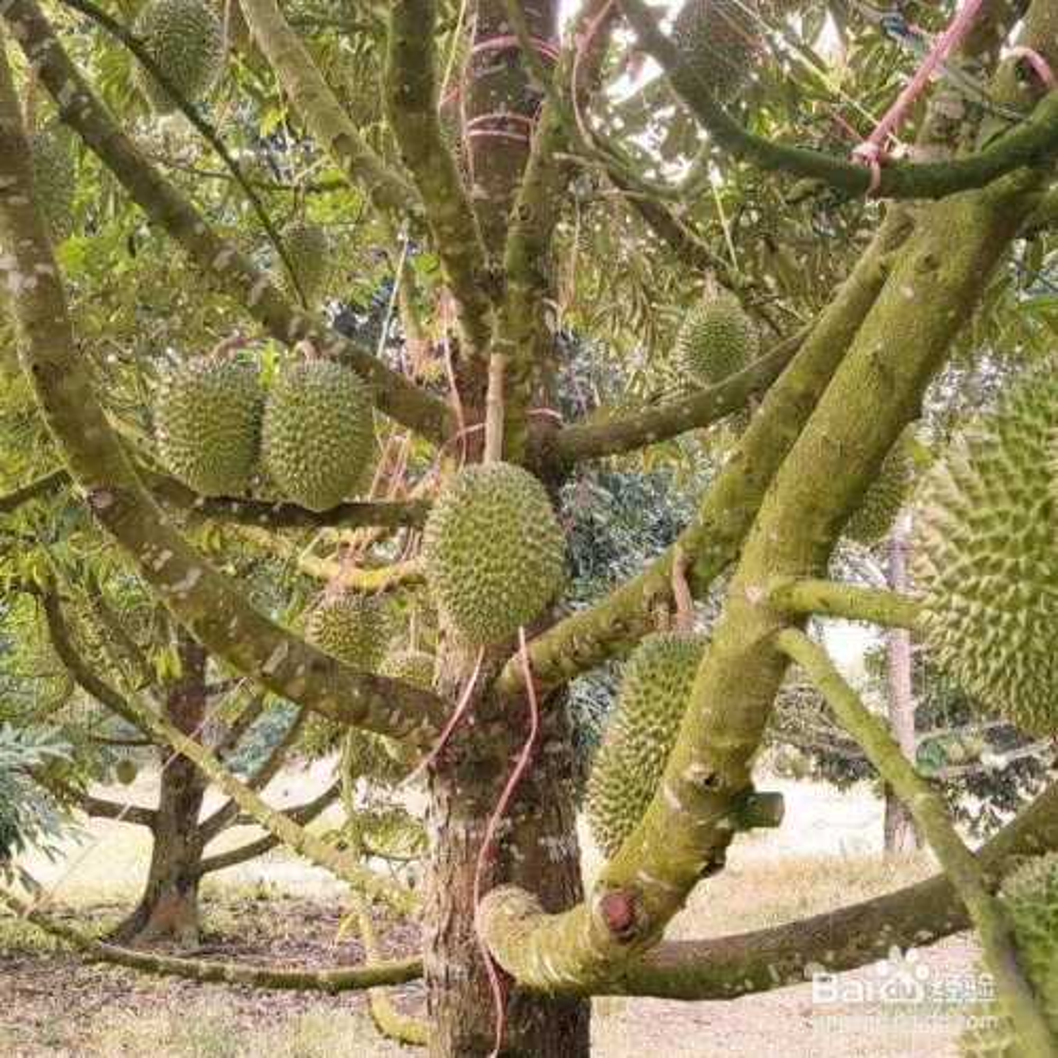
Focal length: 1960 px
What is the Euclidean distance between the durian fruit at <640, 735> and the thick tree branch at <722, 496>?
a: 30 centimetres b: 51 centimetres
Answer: a
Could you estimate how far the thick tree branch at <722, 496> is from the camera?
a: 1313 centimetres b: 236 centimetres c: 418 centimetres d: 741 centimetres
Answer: b
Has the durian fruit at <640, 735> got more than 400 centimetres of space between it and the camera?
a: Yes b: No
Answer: b
